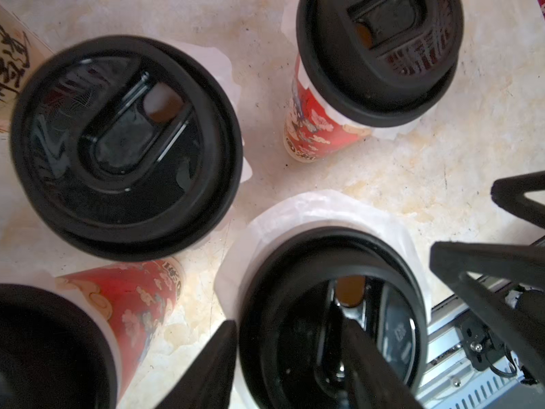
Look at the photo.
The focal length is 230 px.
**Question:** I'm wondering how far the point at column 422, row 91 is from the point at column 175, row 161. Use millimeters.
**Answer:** 114 millimeters

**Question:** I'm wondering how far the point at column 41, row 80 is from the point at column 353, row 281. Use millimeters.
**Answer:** 136 millimeters

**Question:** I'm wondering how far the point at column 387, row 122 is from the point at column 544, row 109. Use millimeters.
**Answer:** 433 millimeters

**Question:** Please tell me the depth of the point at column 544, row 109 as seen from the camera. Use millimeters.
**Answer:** 325 millimeters

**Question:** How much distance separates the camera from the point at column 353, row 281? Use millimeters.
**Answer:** 93 millimeters

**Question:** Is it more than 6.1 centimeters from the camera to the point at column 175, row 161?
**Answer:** Yes

